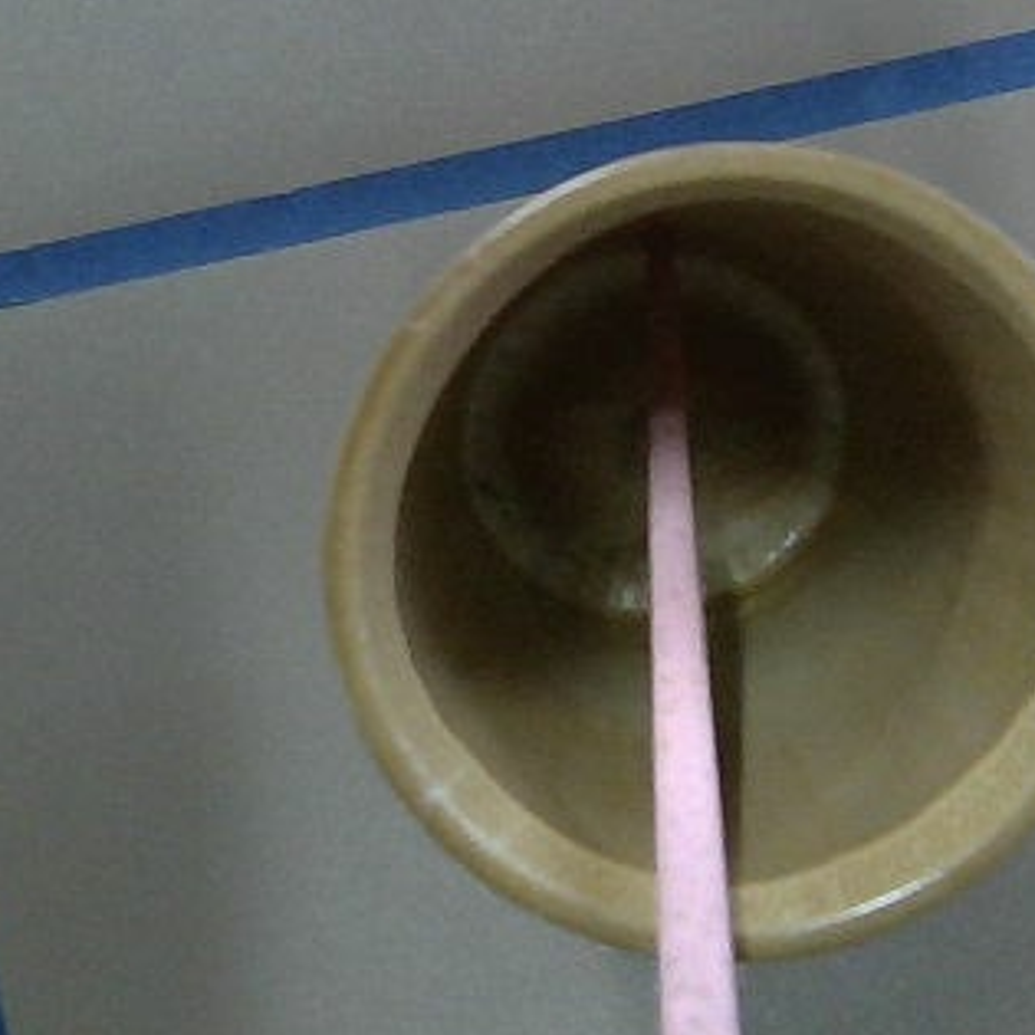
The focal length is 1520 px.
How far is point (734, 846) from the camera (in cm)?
16.8
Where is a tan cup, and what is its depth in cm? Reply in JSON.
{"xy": [954, 356], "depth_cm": 19.0}
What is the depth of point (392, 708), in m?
0.153
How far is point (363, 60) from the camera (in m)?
0.278
